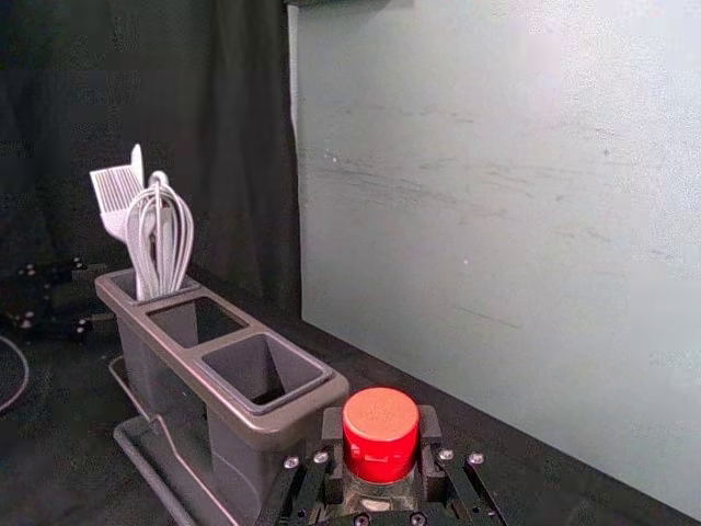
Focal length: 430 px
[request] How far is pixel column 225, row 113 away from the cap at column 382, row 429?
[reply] About 87.0 centimeters, straight-line.
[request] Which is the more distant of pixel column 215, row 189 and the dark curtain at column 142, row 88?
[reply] Looks like pixel column 215, row 189.
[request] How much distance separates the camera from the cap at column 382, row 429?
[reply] 13.8 centimeters or so.
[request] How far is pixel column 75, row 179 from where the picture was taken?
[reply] Maybe 77.4 centimeters.
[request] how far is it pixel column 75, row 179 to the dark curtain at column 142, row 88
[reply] About 20.7 centimeters apart.
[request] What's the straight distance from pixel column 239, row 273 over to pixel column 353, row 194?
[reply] roughly 34.9 centimeters
